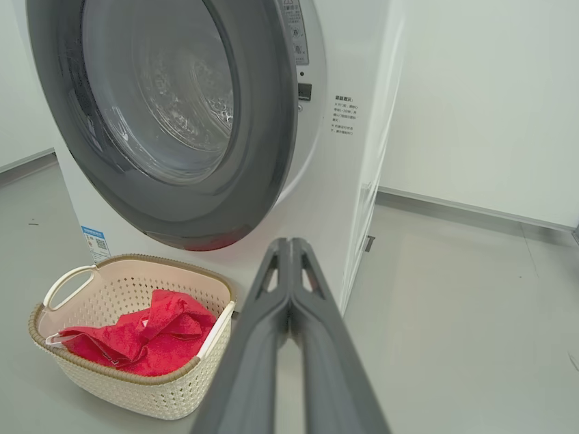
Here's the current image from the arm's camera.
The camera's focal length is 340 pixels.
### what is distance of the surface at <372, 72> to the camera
15.9 inches

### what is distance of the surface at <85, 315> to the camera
22.8 inches

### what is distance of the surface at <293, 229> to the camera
21.0 inches

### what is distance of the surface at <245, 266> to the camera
24.0 inches

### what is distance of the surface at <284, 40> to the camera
14.0 inches

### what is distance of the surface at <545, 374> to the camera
24.3 inches

